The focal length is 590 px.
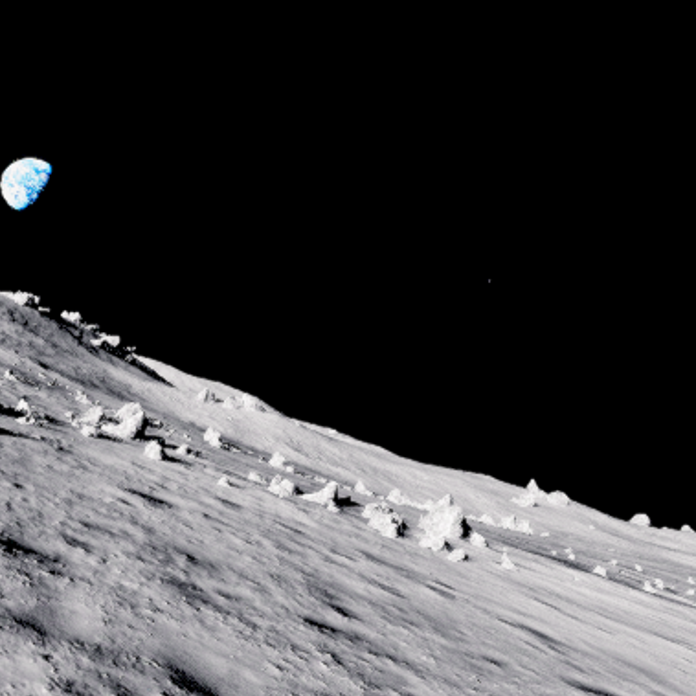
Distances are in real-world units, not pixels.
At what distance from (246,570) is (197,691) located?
4.57 meters

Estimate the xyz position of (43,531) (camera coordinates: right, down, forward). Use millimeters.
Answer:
(-4390, 2661, 7710)

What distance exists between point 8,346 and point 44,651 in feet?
229

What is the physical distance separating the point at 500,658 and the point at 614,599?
10.3 m

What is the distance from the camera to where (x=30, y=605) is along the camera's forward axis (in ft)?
17.3

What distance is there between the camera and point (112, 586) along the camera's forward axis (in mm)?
6506

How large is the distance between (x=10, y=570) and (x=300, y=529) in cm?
911

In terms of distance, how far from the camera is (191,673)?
500 centimetres

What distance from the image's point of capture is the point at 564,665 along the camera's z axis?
934 centimetres

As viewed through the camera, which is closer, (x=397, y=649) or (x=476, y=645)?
(x=397, y=649)

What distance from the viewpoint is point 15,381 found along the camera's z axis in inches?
1367

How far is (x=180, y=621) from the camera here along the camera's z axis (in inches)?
241

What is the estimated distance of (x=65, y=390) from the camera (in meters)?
41.5

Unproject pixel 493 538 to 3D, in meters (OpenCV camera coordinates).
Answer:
(5.73, 7.87, 23.39)

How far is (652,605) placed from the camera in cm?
1796

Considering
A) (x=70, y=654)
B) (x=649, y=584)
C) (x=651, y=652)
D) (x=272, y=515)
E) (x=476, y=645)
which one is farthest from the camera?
(x=649, y=584)

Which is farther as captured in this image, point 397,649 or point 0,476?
point 0,476

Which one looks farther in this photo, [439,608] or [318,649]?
[439,608]

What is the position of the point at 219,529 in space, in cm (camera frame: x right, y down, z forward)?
(-269, 384, 1154)

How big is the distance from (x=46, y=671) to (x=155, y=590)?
107 inches

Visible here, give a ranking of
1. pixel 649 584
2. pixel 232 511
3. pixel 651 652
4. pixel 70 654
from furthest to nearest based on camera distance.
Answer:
1. pixel 649 584
2. pixel 232 511
3. pixel 651 652
4. pixel 70 654

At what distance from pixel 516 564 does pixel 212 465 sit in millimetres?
12756

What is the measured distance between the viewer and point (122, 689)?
4.30 meters
